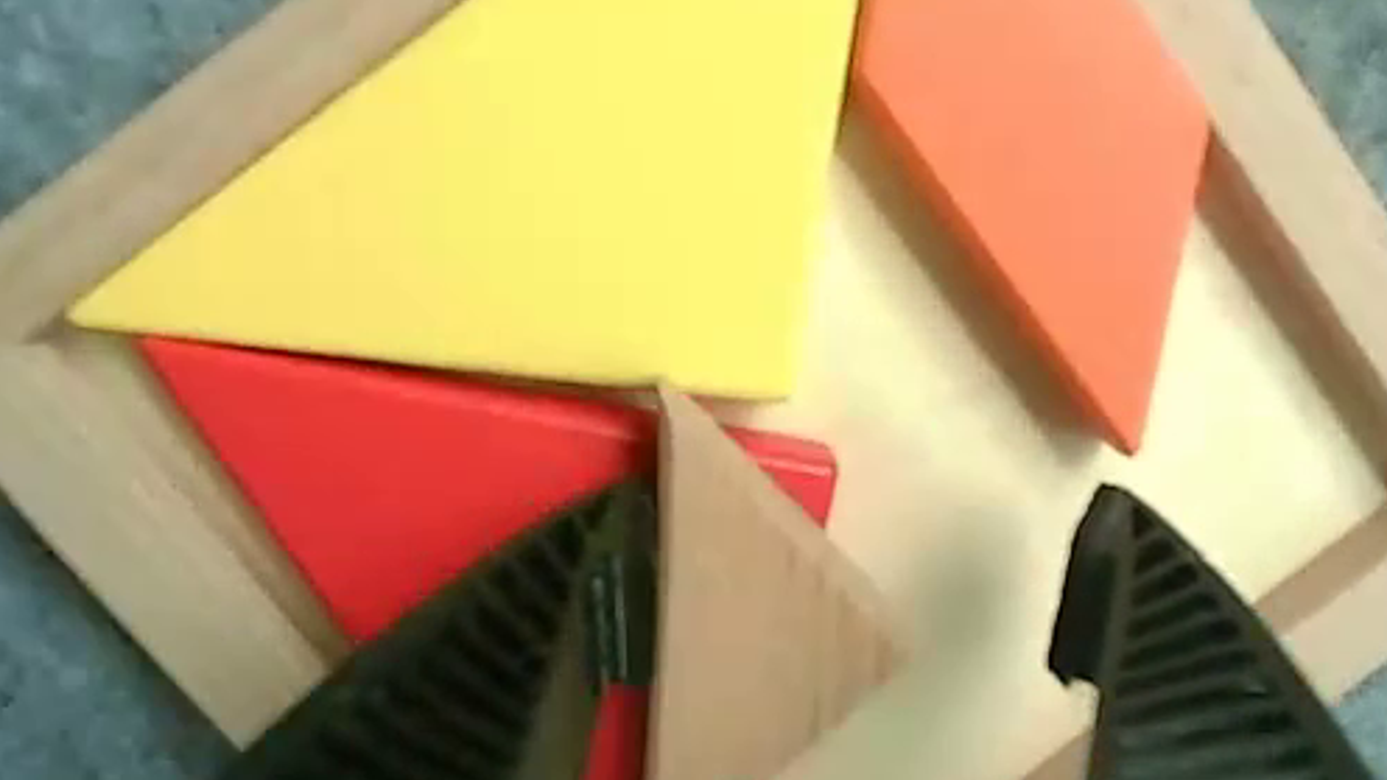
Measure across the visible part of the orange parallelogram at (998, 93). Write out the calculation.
Physical size ≈ 2.7 cm
Edges: (900, 160), (1136, 0)
Size in the image = √((1136 − 900)² + (160 − 0)²) = 285 px
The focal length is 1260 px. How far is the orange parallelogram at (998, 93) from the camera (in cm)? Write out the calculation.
Depth = focal length × physical size / size in the image = 1260 × 2.7 / 285 = 11.9 cm
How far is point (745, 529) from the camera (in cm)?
11.7
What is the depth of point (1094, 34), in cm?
12.2
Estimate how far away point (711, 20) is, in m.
0.12
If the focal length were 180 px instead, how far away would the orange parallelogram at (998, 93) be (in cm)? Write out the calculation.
Depth = focal length × physical size / size in the image = 180 × 2.7 / 285 = 1.7 cm
